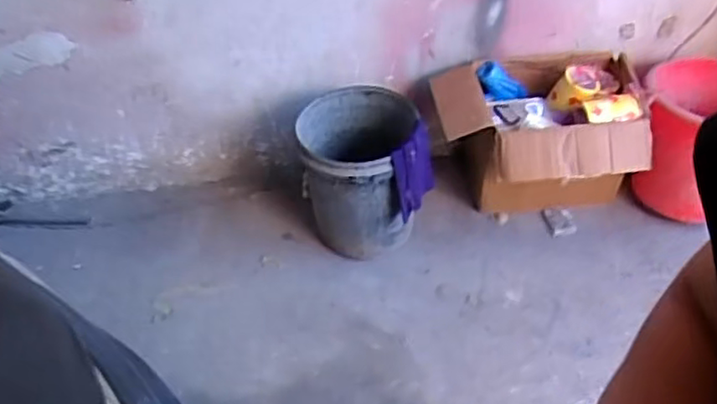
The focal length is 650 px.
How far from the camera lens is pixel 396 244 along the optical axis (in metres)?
1.84

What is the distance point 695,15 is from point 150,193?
1698 mm

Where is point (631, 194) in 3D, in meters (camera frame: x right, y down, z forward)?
(0.805, -0.021, 1.904)

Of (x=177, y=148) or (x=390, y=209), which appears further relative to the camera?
(x=177, y=148)

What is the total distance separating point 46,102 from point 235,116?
0.53m

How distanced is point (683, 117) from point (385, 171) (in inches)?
29.74

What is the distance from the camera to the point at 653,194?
5.975 feet

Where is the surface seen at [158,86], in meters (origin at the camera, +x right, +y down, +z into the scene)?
(-0.565, -0.326, 1.831)

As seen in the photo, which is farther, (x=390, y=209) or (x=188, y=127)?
(x=188, y=127)

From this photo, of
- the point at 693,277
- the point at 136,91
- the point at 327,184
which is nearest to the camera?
the point at 693,277

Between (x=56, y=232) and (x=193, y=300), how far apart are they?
0.55m

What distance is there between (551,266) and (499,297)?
0.18 m

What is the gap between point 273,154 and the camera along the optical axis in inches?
81.13

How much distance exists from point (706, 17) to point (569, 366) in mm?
1066

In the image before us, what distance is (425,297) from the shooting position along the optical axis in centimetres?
171.6

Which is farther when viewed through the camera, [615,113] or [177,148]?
[177,148]

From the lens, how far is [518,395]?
1459 millimetres

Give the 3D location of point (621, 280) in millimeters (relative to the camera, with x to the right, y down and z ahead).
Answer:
(677, 202, 1669)

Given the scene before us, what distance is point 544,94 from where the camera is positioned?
1.83 m

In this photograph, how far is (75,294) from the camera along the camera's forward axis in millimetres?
1681

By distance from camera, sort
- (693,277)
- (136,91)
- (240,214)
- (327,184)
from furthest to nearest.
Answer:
(240,214), (136,91), (327,184), (693,277)

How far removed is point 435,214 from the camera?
6.442 ft

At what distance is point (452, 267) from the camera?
179.0 centimetres
